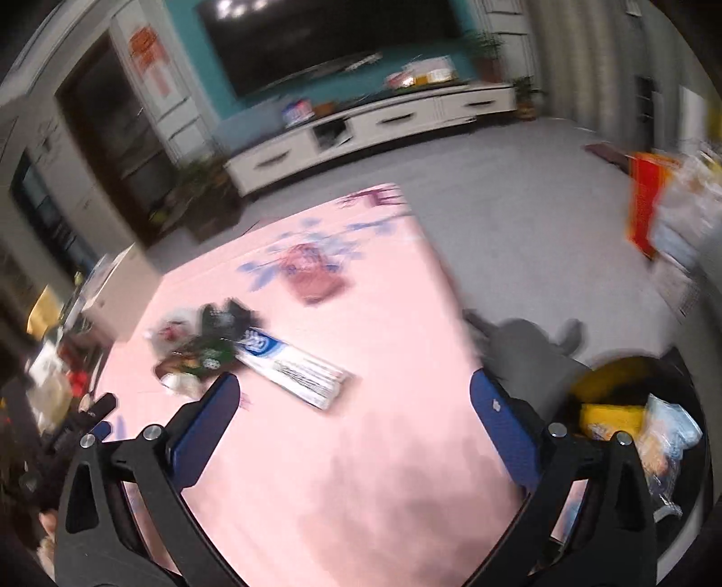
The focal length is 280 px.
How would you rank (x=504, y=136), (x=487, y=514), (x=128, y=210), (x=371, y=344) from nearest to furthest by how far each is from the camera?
(x=487, y=514)
(x=371, y=344)
(x=504, y=136)
(x=128, y=210)

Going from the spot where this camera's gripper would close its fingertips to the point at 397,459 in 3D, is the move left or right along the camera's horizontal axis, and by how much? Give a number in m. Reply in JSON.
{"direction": "right", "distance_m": 0.029}

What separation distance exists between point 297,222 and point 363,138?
134.8cm

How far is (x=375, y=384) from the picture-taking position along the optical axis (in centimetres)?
23.5

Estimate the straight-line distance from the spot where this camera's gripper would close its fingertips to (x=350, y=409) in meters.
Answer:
0.116

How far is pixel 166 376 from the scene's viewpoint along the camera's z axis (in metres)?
0.263

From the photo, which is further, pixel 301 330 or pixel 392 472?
pixel 301 330

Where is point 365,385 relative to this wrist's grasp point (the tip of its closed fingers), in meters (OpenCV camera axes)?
(0.005, 0.045, 0.108)

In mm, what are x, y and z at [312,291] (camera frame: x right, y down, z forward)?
(-51, -3, 309)

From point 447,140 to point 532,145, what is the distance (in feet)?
1.856

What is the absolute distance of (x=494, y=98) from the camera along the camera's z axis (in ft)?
4.407

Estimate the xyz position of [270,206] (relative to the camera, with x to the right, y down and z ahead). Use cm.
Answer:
(-55.7, -55.3, 163.8)

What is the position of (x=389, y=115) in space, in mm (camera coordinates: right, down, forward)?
(189, -1081, 1433)

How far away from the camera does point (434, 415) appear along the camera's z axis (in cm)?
20.1

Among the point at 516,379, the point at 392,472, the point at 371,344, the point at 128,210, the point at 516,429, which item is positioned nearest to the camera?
the point at 516,429

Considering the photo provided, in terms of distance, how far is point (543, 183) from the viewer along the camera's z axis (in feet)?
3.276

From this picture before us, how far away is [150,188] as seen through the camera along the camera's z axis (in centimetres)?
218.2

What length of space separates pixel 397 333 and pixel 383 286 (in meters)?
0.065

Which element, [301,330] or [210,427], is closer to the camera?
[210,427]

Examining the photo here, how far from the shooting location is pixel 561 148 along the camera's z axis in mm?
1175

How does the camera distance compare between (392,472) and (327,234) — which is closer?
(392,472)

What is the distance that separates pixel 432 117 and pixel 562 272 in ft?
4.277

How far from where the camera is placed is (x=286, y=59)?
124.2cm

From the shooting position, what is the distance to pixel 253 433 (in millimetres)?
232

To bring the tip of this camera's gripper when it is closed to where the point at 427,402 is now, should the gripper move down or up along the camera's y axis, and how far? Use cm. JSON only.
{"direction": "down", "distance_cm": 5.2}

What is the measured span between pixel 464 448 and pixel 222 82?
7.045ft

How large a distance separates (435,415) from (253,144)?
186.0 cm
